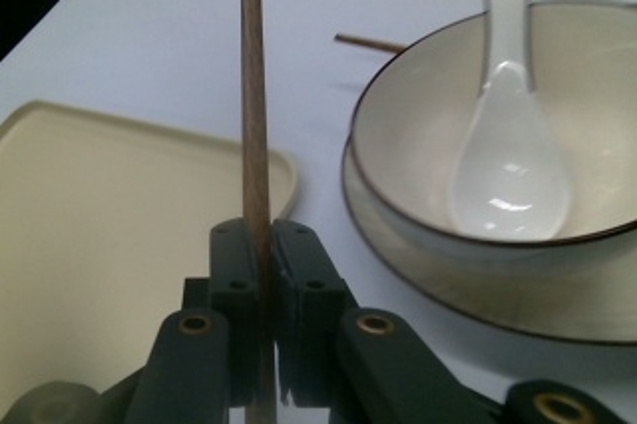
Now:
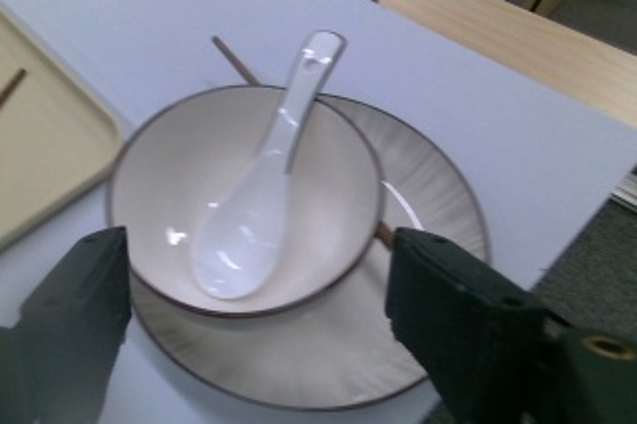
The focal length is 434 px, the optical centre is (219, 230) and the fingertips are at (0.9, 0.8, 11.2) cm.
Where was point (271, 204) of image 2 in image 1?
[528, 128]
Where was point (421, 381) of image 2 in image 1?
out of view
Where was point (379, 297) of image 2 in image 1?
out of view
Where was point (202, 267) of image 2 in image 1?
[487, 223]
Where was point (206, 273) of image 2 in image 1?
[498, 226]
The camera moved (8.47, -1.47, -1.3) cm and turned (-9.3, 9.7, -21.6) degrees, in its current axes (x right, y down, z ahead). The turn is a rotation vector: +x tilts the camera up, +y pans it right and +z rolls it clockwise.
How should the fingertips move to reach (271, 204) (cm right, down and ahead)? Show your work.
Match in image 1: (528, 128)
Lens distortion: small
Corrected for the turn = (528, 128) rotated by (9.3, -9.7, 21.6) degrees = (463, 168)
Shift in x = 463 - 271 = 192 px
Pixels from centre = 463 - 219 = 244 px
Depth = (focal length × move right - pixels from centre × move ahead) / shift = (434 × 8.47 - 244 × (-1.3)) / 192 = (3675.98 - (-317.2)) / 192 = 3993.18 / 192 = 20.8 cm
Right of the camera = (x - centre x) × depth / focal length = (271 - 219) × 20.8 / 434 = 2.5 cm
Down from the camera = (y - centre y) × depth / focal length = (204 - 230) × 20.8 / 434 = -1.2 cm
Offset = (right, down, depth) - fingertips = (2.5, -1.2, 20.8) - (0.9, 0.8, 11.2) = (1.6, -2.0, 9.6) cm
Would the fingertips close on that exact spot? no
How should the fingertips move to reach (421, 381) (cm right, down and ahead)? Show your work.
Match in image 1: out of view, so can't triangulate
Depth ≈ 17.8 cm
Right of the camera ≈ 8.4 cm
Down from the camera ≈ 6.3 cm
Offset = (right, down, depth) - fingertips = (8.4, 6.3, 17.8) - (0.9, 0.8, 11.2) = (7.5, 5.5, 6.6) cm
Would the fingertips close on that exact spot? no
